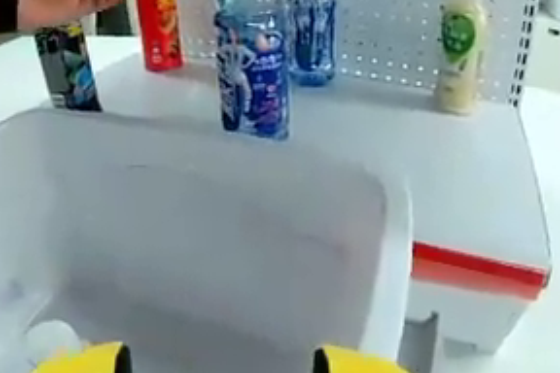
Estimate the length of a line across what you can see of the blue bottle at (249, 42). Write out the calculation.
True span ≈ 6.1 cm
Opposite edges: (219, 44), (285, 41)
Span in the image = √((285 - 219)² + (44 - 41)²) = 66 px
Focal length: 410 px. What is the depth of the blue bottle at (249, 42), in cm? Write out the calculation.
Distance = focal length × true span / span in the image = 410 × 6.1 / 66 = 37.9 cm
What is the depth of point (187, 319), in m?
0.430
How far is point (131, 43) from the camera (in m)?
1.430
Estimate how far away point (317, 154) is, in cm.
30.2
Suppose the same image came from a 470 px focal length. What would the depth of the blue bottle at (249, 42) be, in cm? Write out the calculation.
Distance = focal length × true span / span in the image = 470 × 6.1 / 66 = 43.4 cm
